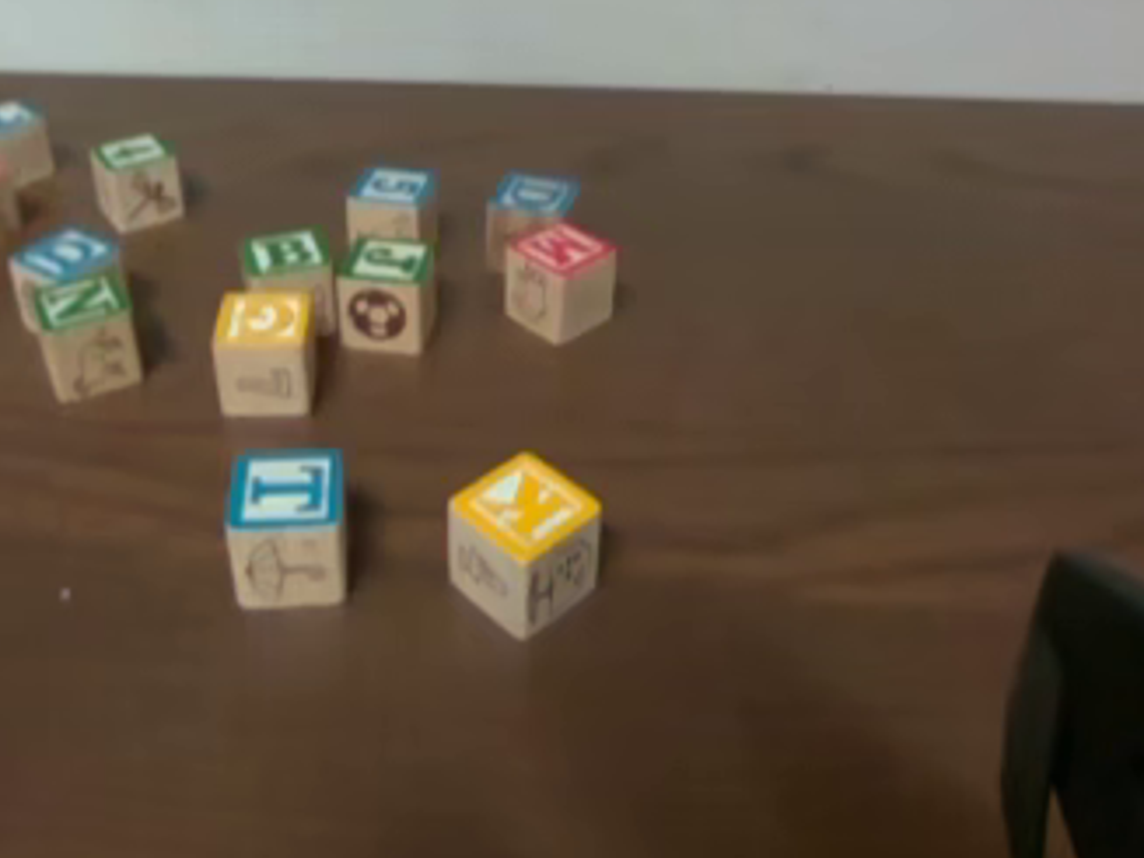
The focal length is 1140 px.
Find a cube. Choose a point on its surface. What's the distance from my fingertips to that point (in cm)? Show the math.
Where the fingertips would meet: pixel (427, 678), depth ≈ 9.5 cm
Cube: pixel (523, 513), depth ≈ 30.0 cm
Ahead = object depth − fingertip depth = 30.0 − 9.5 = 20.5 cm
Right of the fingertips ≈ 2.5 cm
Down from the fingertips ≈ 3.2 cm
Total distance = √(ahead² + right² + down²) = √(20.5² + 2.5² + 3.2²) = 20.9 cm
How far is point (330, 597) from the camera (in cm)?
31.1
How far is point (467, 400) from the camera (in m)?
0.388
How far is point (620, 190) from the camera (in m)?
0.515
